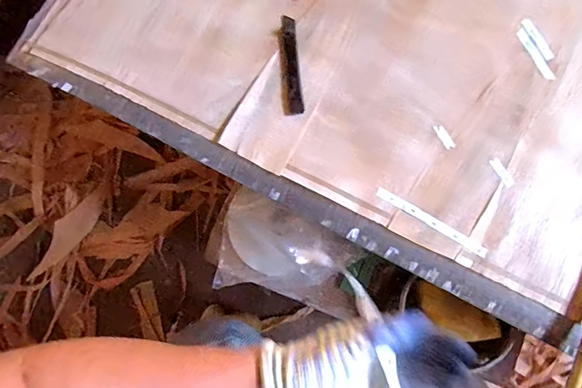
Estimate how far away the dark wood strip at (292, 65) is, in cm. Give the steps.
Edges: (284, 15), (294, 115)
Physical span: about 14.7 cm
Span in the image = sqrt((294 - 284)^2 + (115 - 15)^2) = 100 px
Focal length: about 390 px
Distance from the camera = focal length * physical span / span in the image = 390 * 14.7 / 100 = 57.3 cm
